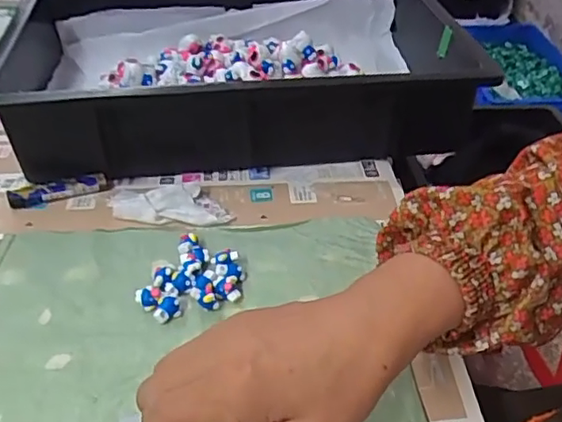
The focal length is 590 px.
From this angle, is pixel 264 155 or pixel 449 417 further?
pixel 264 155

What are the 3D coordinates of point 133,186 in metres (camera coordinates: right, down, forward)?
(-0.132, -0.021, 0.544)

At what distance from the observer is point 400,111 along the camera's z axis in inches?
20.71

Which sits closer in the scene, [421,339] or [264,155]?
[421,339]

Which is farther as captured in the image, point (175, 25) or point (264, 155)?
point (175, 25)

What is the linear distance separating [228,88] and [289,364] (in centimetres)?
28.4

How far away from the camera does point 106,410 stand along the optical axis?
364mm

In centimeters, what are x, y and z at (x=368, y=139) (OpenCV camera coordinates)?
(8.1, -6.6, 54.9)

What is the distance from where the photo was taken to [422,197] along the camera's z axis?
1.156 ft

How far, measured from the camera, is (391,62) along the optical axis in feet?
2.49

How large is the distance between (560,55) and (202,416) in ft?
8.08

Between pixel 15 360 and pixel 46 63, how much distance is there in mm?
448

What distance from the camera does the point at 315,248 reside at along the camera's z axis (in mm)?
470

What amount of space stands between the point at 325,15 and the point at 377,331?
1.887 ft

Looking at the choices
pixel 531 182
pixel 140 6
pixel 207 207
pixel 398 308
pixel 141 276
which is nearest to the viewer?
pixel 398 308

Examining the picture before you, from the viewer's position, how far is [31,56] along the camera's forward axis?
72.1 cm

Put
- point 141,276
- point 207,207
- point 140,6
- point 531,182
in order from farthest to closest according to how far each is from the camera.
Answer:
point 140,6
point 207,207
point 141,276
point 531,182

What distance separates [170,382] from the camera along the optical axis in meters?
0.29

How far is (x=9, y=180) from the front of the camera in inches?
21.65

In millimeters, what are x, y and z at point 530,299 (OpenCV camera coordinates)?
(131, 46, 303)

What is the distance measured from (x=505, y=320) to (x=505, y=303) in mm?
11

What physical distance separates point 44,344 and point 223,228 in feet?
0.53

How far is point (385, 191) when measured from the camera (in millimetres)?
539
